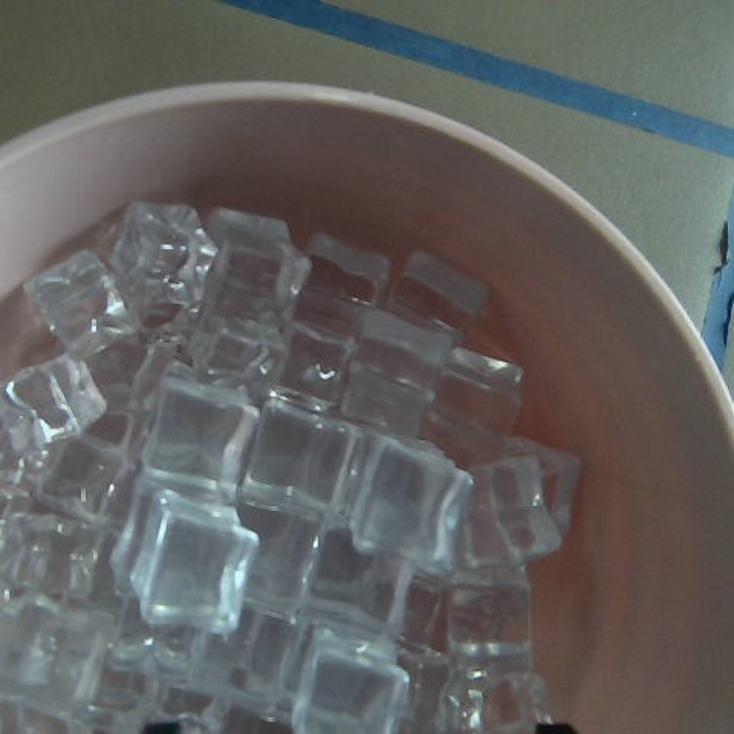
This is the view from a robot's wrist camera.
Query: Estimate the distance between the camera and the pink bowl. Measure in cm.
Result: 16.9 cm.
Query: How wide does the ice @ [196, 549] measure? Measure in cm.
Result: 2.5 cm.
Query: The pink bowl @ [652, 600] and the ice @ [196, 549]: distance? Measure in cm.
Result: 10.9 cm.
